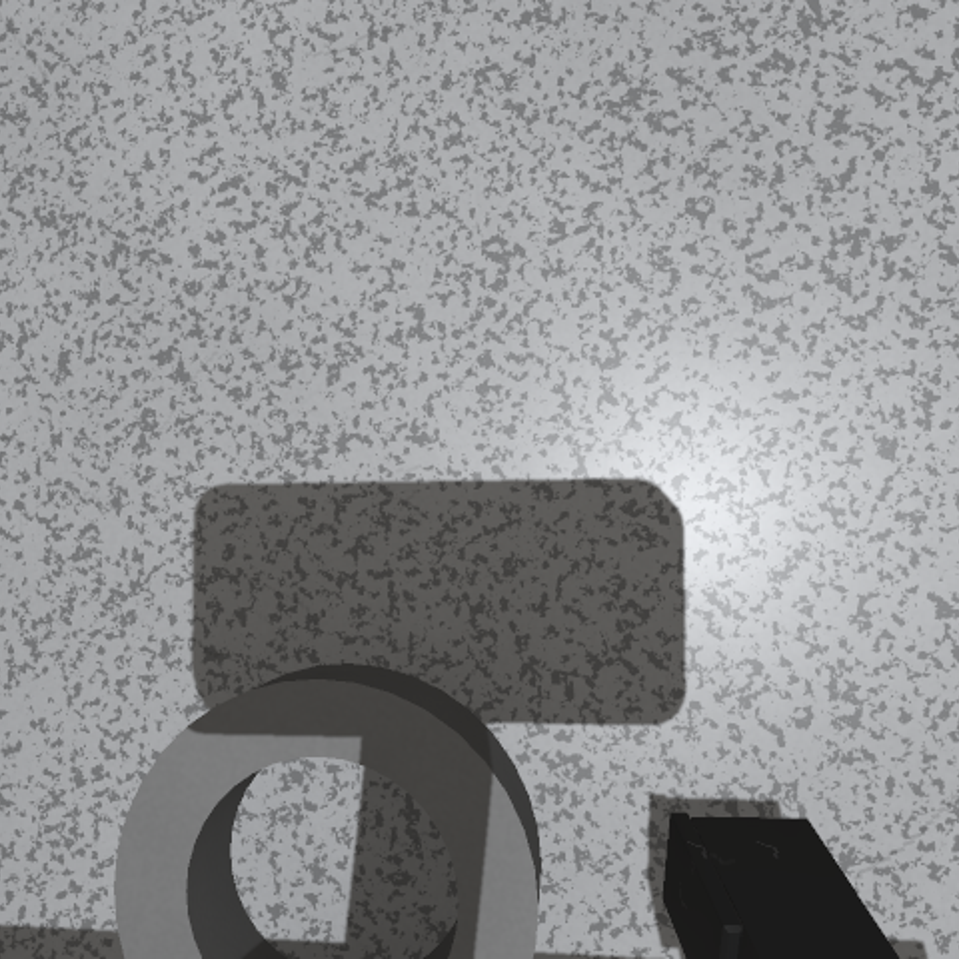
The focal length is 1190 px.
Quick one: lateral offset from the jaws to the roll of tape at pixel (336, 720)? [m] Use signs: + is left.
-0.009
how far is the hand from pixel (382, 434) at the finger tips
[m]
0.055
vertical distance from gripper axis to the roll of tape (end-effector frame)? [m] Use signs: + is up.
0.015
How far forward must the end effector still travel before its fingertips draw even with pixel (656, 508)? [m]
0.024
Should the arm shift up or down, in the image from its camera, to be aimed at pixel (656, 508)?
up
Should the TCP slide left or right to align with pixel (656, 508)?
right
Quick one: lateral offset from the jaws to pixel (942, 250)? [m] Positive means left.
-0.084
